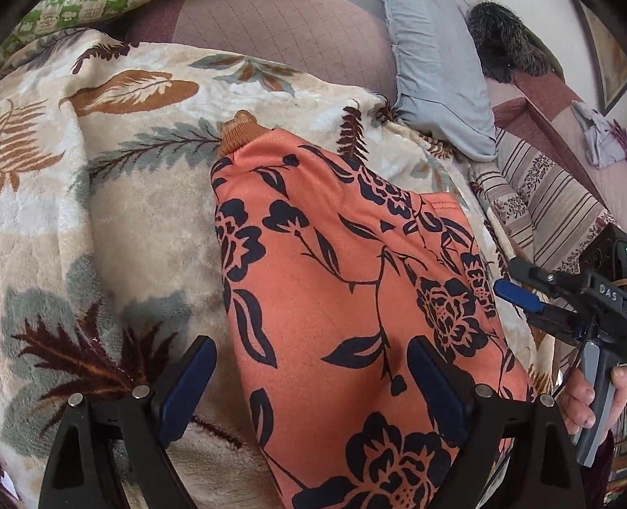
range the spot at pixel 155,400 to the spot at pixel 446,76 (mm):
573
the spot at pixel 402,82 depth (mm):
393
cream leaf-patterned blanket position in the image:
123,232
grey-blue pillow pixel:
436,65
range the orange garment at 352,315 to the spot at pixel 236,384 (mm):
67
